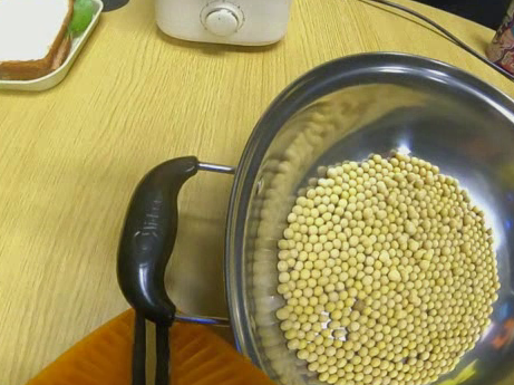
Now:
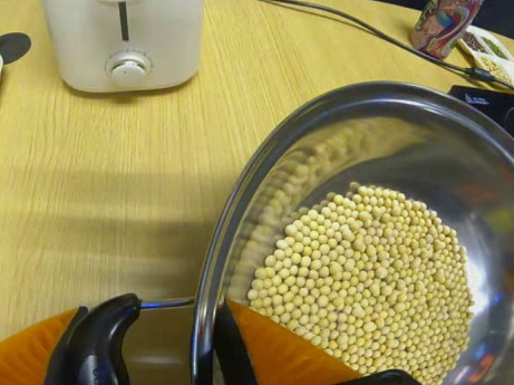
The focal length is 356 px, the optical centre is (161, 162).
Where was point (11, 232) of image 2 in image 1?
[82, 145]
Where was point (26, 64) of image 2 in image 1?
[123, 14]
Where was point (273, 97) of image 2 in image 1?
hidden
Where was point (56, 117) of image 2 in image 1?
[145, 57]
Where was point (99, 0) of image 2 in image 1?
out of view
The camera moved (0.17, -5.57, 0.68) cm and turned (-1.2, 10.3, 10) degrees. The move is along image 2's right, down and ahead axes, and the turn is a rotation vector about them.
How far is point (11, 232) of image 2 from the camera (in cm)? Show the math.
Same point in image 1: (82, 145)
Lens distortion: too large to triangulate
Depth ≈ 21.0 cm
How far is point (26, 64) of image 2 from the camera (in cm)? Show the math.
Same point in image 1: (123, 14)
Lens distortion: too large to triangulate
Depth ≈ 29.4 cm
